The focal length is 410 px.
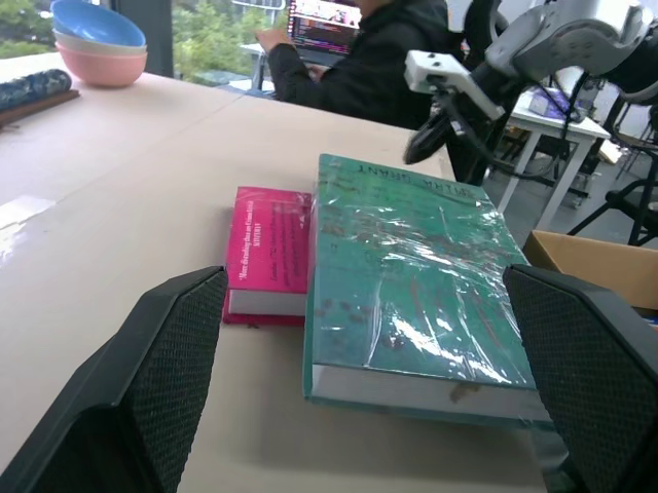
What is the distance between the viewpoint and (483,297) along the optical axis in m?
0.243

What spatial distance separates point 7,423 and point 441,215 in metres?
0.301

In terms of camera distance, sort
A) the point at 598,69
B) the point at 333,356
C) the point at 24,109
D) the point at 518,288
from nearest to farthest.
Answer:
the point at 518,288 → the point at 333,356 → the point at 598,69 → the point at 24,109

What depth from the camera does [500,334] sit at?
0.708 ft

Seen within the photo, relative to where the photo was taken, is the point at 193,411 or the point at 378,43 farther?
the point at 378,43

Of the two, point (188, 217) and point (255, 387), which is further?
point (188, 217)

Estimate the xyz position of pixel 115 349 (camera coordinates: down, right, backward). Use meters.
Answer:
(0.016, -0.034, -0.063)

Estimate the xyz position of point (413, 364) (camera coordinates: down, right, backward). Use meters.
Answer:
(0.052, 0.038, -0.186)

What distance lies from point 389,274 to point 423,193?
14.1 centimetres

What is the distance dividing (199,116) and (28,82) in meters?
0.214

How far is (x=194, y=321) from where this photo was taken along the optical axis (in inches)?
3.14

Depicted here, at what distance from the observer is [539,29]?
332 mm

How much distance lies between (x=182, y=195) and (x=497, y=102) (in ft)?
1.012

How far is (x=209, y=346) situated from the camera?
0.291 feet

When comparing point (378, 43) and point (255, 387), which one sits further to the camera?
point (378, 43)

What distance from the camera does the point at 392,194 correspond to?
0.342 m

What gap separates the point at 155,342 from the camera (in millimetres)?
64

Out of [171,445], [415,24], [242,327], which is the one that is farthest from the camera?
[415,24]

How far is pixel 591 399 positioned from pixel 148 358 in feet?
0.241

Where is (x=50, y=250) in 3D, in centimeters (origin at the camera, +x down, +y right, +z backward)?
(0.0, -20.4, -29.0)

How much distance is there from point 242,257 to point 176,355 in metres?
0.209

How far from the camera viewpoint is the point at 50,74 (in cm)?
53.9

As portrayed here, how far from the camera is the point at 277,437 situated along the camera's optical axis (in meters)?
0.193
